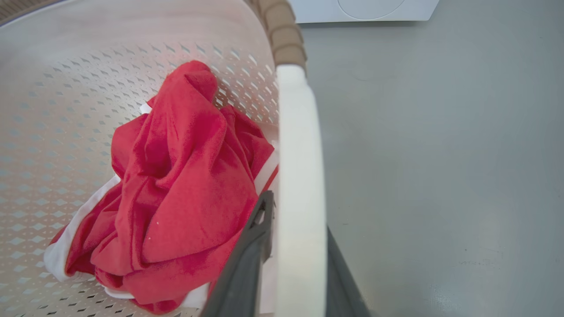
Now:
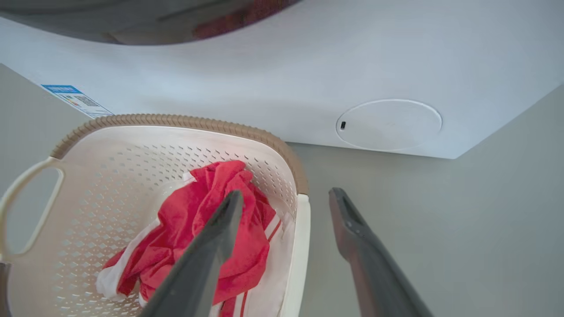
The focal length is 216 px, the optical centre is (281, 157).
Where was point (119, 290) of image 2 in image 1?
[68, 272]
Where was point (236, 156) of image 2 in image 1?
[186, 52]
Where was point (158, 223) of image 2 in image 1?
[118, 179]
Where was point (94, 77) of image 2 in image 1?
out of view
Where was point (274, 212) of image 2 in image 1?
[271, 148]
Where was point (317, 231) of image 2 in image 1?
[345, 172]
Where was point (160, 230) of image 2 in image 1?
[120, 189]
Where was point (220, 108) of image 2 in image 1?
out of view
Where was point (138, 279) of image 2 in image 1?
[95, 255]
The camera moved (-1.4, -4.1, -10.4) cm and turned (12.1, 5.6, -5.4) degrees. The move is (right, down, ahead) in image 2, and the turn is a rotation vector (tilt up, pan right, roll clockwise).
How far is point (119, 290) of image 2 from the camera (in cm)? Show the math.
Match in image 1: (68, 272)
Lens distortion: too large to triangulate
Estimated depth ~ 22.8 cm
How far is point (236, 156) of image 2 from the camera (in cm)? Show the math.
Match in image 1: (186, 52)
Lens distortion: small
Corrected for the turn = (186, 52) rotated by (-12.1, -5.6, 5.4) degrees = (177, 92)
Shift in y = 92 - 156 = -64 px
Pixels from centre = 92 - 157 = -65 px
Depth = (focal length * move down - pixels from centre * move ahead) / shift = (216 * (-4.1) - (-65) * (-10.4)) / (-64) = (-885.6 - 676) / (-64) = -1561.6 / (-64) = 24.4 cm
